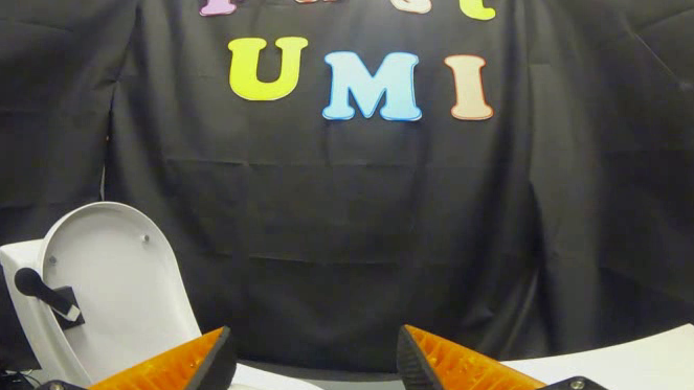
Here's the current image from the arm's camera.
What's the distance to the spot at pixel (386, 340) from the camera position?
1. 620mm
2. 316mm
3. 1216mm
4. 161mm
3
how far between the spot at pixel (360, 106) and the spot at pixel (106, 122)
1. 1072mm
2. 586mm
3. 321mm
1
Find the distance between the spot at pixel (457, 65) and the camera.
1. 1132mm
2. 537mm
1
Determine whether the spot at pixel (590, 297) or the spot at pixel (106, 122) is closer to the camera.
1. the spot at pixel (106, 122)
2. the spot at pixel (590, 297)
2
What's the distance from my viewpoint to the spot at pixel (534, 151)?
1. 1044mm
2. 727mm
1
What distance separates the spot at pixel (360, 106) from the camera?
1. 1173mm
2. 599mm
3. 4497mm
4. 2297mm
1
